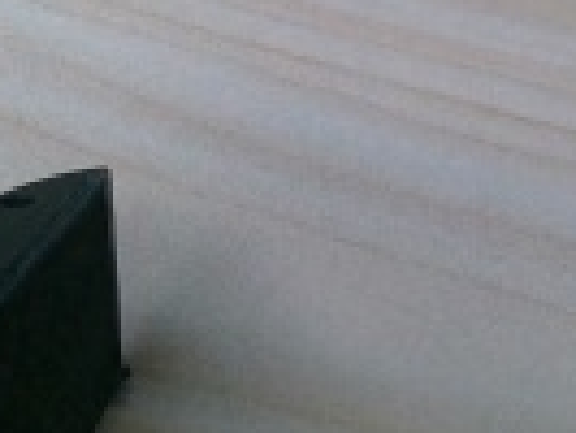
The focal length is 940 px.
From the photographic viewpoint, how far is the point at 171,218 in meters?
0.113

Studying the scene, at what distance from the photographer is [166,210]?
114 mm

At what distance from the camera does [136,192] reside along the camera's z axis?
0.378 feet

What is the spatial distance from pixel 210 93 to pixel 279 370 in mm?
37

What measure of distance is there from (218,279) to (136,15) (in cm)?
4.0

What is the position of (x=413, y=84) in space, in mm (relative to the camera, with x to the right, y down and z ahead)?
(16, -17, 119)

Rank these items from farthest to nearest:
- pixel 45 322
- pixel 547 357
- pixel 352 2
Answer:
pixel 352 2 → pixel 547 357 → pixel 45 322

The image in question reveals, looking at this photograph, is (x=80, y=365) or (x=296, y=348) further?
(x=296, y=348)

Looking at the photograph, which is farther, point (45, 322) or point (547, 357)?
point (547, 357)

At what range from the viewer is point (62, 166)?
0.386ft

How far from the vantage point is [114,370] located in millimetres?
103

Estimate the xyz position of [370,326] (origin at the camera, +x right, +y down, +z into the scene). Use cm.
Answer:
(0.9, 1.2, 10.5)

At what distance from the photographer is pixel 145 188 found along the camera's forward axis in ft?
0.378

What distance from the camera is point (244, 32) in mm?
124

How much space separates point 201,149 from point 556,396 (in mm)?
51

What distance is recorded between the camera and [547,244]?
10.7 cm

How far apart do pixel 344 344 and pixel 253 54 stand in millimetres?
41

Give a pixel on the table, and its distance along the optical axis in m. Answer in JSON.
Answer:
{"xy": [478, 370], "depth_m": 0.102}
